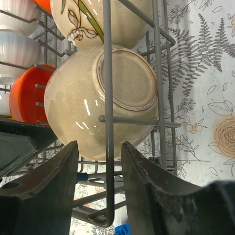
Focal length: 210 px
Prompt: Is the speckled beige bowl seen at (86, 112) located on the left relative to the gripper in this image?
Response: yes

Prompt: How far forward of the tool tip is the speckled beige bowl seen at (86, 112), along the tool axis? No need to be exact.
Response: about 3 cm

